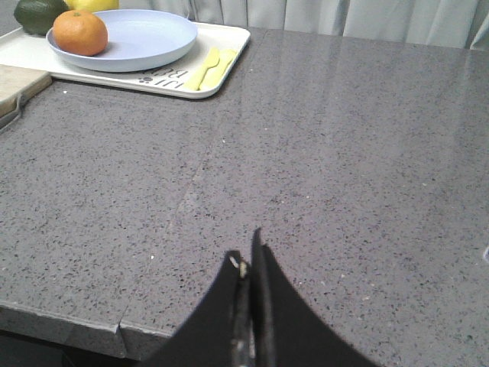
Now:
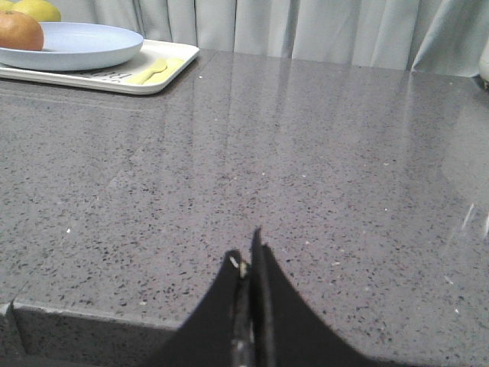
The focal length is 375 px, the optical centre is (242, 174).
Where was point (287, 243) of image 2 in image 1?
[325, 275]
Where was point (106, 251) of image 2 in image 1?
[182, 279]
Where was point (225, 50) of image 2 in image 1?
[276, 28]
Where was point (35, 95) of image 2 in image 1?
[107, 102]
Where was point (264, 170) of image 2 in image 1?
[309, 192]
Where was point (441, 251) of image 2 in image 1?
[461, 288]
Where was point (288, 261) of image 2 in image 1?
[325, 293]
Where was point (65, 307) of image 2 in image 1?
[156, 330]
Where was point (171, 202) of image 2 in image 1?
[229, 228]
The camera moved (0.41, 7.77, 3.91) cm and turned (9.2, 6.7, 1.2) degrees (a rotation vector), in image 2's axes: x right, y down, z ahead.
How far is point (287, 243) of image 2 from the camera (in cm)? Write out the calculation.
In image 1: (325, 275)
Lens distortion: small
Without the rotation = (325, 275) rotated by (-9.2, -6.7, -1.2) degrees = (286, 339)
Parallax in y = 339 - 243 = 96 px
Pixels from centre = 339 - 174 = 165 px
Depth = (focal length * move down - pixels from centre * move ahead) / parallax = (375 * 7.77 - 165 * 3.91) / 96 = (2913.75 - 645.15) / 96 = 2268.6 / 96 = 23.6 cm
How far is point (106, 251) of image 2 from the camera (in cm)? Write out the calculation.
In image 1: (182, 279)
Lens distortion: small
Without the rotation = (182, 279) rotated by (-9.2, -6.7, -1.2) degrees = (134, 353)
Parallax in y = 353 - 251 = 102 px
Pixels from centre = 353 - 174 = 179 px
Depth = (focal length * move down - pixels from centre * move ahead) / parallax = (375 * 7.77 - 179 * 3.91) / 102 = (2913.75 - 699.89) / 102 = 2213.86 / 102 = 21.7 cm
